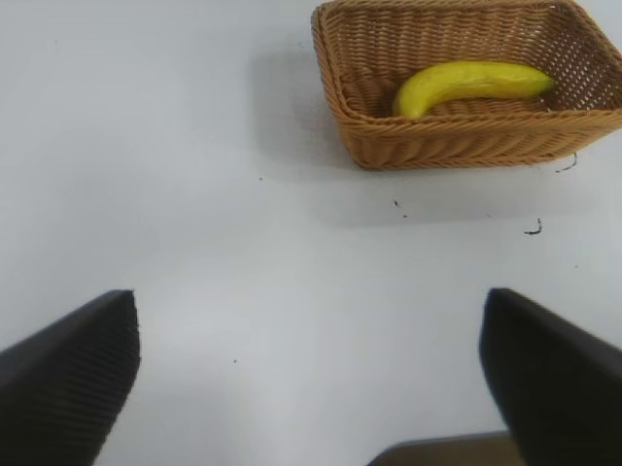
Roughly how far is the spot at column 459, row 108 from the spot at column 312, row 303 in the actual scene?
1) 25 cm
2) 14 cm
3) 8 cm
1) 25 cm
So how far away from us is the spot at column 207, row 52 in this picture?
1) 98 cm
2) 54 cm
2) 54 cm
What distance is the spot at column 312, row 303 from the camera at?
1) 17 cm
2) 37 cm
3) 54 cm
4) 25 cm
2) 37 cm
